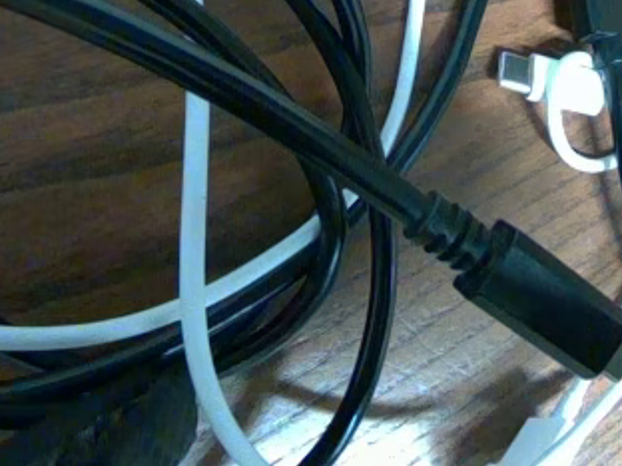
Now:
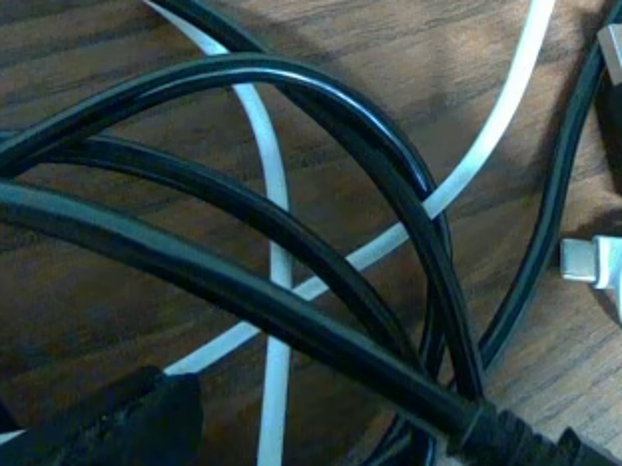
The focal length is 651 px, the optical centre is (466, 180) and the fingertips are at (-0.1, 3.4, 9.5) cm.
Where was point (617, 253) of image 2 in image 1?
[548, 71]
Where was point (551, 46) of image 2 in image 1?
out of view
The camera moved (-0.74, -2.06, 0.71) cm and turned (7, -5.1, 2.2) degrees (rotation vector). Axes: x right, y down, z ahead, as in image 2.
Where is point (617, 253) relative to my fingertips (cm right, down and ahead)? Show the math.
Same point in image 1: (548, 71)
Lens distortion: small
With the camera's turn undone = (548, 71) rotated by (-7, 5.1, -2.2) degrees = (603, 146)
Shift in y = 146 - 253 = -107 px
Pixels from centre = 146 - 180 = -34 px
Depth = (focal length × move down - pixels from centre × move ahead) / shift = (651 × (-2.06) - (-34) × 0.71) / (-107) = (-1341.06 - (-24.14)) / (-107) = -1316.92 / (-107) = 12.3 cm
Right of the camera = (x - centre x) × depth / focal length = (617 - 466) × 12.3 / 651 = 2.9 cm
Down from the camera = (y - centre y) × depth / focal length = (253 - 180) × 12.3 / 651 = 1.4 cm
From the fingertips = (right, down, depth) - fingertips = (2.9, 1.4, 12.3) - (-0.1, 3.4, 9.5) = (3.0, -2.0, 2.8) cm
If I closed now, would that point be between the fingertips? no
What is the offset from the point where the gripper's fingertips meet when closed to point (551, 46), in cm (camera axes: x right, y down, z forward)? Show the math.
Same point in image 1: out of view, so can't triangulate
Depth ≈ 13.4 cm
Right of the camera = (x - centre x) × depth / focal length = (551 - 466) × 13.4 / 651 = 1.7 cm
Down from the camera = (y - centre y) × depth / focal length = (46 - 180) × 13.4 / 651 = -2.8 cm
From the fingertips = (right, down, depth) - fingertips = (1.7, -2.8, 13.4) - (-0.1, 3.4, 9.5) = (1.8, -6.2, 3.9) cm
If I closed now, would that point be between the fingertips? no
